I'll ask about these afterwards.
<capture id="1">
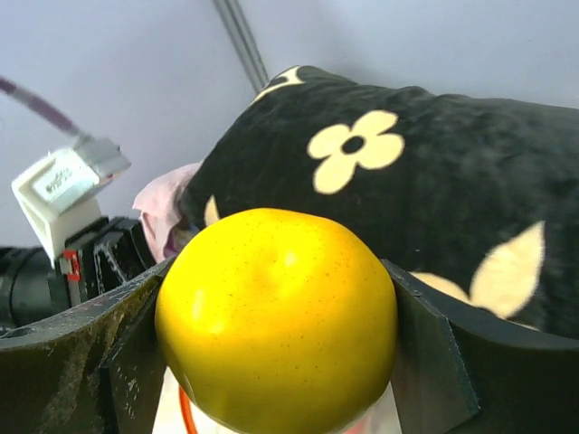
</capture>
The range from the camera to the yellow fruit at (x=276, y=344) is 8.6 cm.
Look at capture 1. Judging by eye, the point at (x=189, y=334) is 9.0 cm from the camera.
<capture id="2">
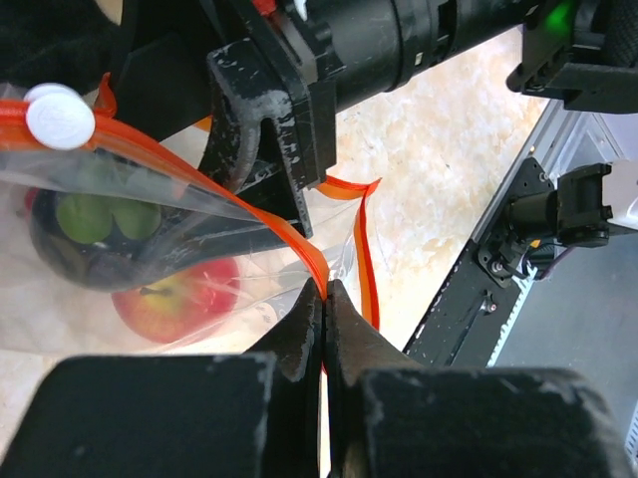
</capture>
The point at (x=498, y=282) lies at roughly 51.2 cm from the camera.
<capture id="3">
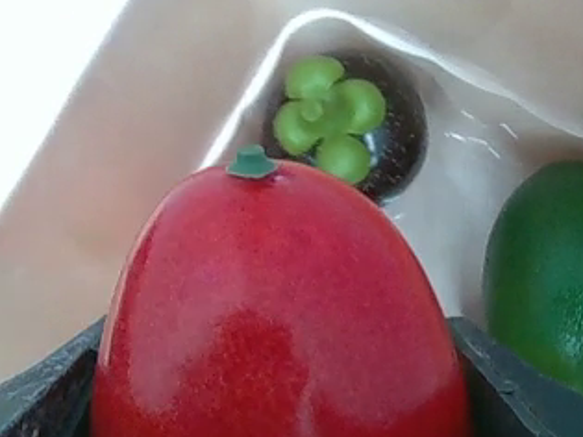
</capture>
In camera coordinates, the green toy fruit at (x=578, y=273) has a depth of 23.8 cm.
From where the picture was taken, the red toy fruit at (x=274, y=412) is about 9.0 cm away.
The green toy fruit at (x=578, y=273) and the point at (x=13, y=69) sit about 27.0 cm from each other.
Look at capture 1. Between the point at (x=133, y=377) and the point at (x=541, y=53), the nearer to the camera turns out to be the point at (x=133, y=377).
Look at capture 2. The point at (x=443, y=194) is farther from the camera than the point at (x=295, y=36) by 38.1 cm.
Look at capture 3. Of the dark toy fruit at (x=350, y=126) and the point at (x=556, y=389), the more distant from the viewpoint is the dark toy fruit at (x=350, y=126).
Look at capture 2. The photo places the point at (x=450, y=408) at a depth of 3.1 cm.
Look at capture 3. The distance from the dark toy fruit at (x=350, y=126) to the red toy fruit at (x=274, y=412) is 17.9 cm.
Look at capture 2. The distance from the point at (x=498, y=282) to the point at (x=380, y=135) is 25.1 cm.
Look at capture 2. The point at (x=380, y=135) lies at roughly 44.5 cm from the camera.
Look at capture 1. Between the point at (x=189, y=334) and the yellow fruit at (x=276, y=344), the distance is 2.3 cm.
